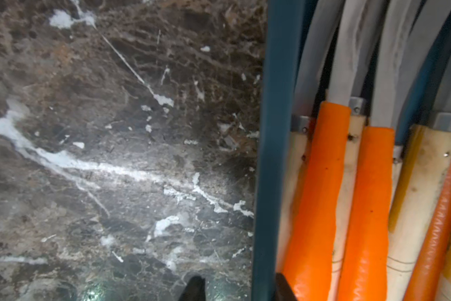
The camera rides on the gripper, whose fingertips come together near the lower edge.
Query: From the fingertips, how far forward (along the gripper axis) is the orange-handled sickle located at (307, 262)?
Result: 1.4 cm
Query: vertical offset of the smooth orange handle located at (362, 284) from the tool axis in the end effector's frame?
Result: 2.0 cm down
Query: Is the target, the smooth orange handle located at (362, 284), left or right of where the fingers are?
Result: Right
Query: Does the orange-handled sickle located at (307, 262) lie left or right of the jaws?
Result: Right
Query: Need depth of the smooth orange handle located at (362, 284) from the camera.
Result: 11.8 cm
